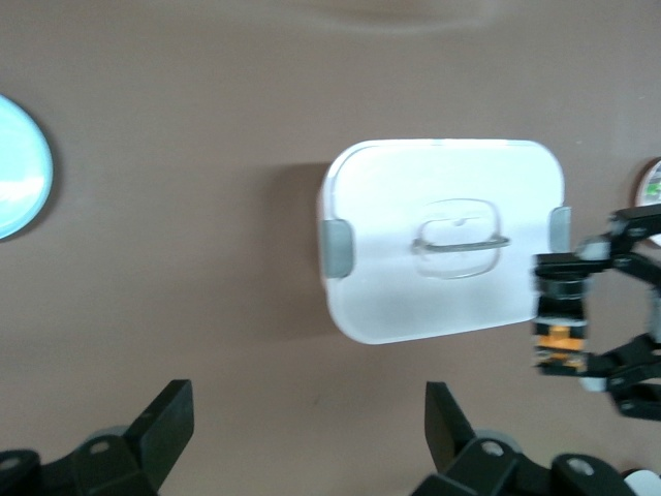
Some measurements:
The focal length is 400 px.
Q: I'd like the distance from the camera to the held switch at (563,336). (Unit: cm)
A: approx. 24.9 centimetres
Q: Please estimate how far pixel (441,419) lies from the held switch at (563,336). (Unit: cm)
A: approx. 16.5 centimetres
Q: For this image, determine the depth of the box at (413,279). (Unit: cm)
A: approx. 47.7 centimetres
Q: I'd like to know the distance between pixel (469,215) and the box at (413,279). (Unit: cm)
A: approx. 10.7 centimetres
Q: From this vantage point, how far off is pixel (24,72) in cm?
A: approx. 47.8 centimetres
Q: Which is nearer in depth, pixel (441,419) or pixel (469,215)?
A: pixel (441,419)
